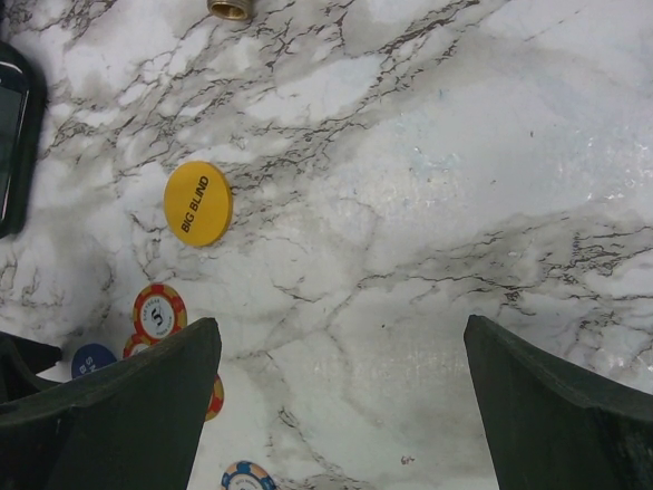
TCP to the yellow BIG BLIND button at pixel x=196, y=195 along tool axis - 4.3 in
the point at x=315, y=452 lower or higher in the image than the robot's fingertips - Lower
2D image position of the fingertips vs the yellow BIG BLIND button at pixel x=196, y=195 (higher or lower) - Lower
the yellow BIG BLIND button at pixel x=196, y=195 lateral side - Left
